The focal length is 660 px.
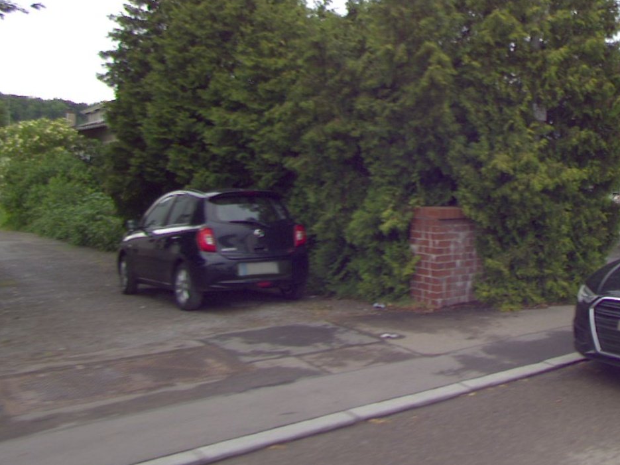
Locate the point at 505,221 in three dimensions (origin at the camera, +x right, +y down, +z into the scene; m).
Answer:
(2.36, -0.11, 7.74)

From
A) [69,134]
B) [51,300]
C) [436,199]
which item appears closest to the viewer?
[436,199]

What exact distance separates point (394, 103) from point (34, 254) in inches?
596

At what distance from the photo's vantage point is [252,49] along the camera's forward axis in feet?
38.8

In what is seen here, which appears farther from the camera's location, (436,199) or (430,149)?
(436,199)

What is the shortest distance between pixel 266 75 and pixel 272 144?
4.49 feet

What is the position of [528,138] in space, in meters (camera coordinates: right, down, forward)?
(2.65, -1.10, 7.67)

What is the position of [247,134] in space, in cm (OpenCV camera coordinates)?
(-101, -158, 1119)

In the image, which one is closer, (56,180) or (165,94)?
(165,94)

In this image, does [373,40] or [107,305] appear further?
[107,305]

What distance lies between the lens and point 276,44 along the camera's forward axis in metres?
11.2

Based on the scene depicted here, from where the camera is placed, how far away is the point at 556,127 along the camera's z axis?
8004 millimetres

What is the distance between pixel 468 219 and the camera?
778cm

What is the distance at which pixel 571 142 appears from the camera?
25.8 ft

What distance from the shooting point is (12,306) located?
953 cm

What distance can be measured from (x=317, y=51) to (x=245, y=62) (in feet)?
9.70

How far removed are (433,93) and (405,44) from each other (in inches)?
26.8

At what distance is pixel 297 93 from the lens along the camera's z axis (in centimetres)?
922

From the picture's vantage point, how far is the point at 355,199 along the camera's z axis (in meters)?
9.23

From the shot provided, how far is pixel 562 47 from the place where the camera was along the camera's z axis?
7.25 metres

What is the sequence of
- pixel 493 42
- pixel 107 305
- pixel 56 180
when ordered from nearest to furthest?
pixel 493 42 < pixel 107 305 < pixel 56 180

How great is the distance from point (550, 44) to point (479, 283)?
304cm

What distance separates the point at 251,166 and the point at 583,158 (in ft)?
19.3
